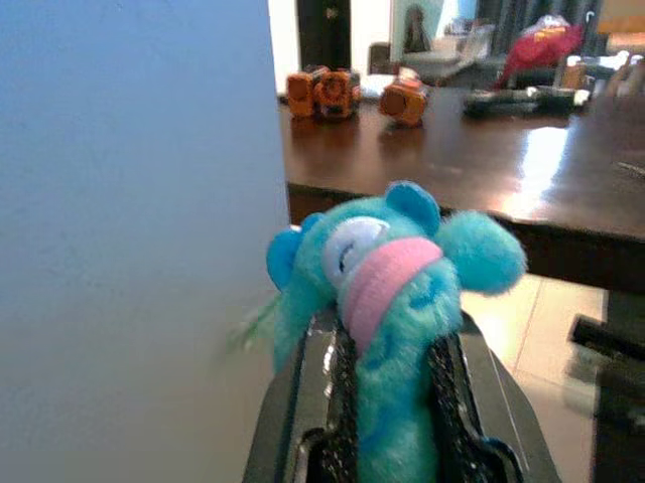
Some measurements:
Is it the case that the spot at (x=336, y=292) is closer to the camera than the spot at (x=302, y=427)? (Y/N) N
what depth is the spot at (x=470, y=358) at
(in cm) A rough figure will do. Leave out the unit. 8
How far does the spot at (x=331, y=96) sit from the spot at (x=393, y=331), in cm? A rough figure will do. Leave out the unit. 82
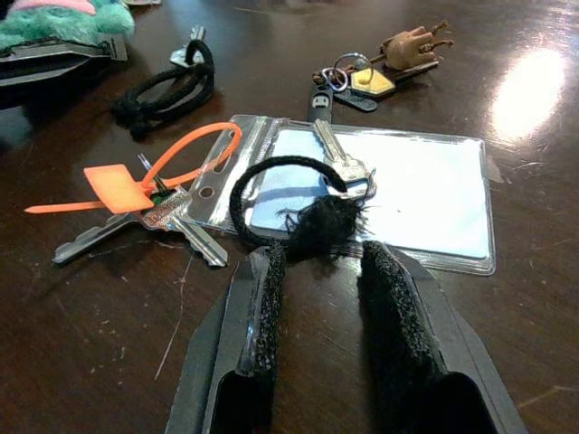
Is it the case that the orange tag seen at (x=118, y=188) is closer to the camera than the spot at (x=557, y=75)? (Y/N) Y
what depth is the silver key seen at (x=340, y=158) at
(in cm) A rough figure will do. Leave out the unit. 15
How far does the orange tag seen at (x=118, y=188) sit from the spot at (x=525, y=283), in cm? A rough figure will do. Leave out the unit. 14
